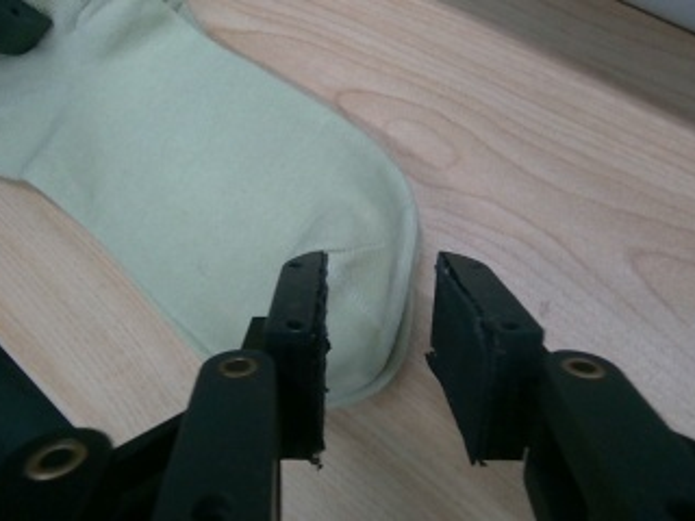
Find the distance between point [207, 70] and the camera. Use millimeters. 161 mm
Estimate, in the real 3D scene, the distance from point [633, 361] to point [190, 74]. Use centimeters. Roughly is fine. 16 cm
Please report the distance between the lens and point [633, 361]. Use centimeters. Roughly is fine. 12 cm
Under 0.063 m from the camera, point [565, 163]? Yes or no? no
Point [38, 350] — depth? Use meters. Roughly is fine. 0.15 m
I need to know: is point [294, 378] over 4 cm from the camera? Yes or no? yes
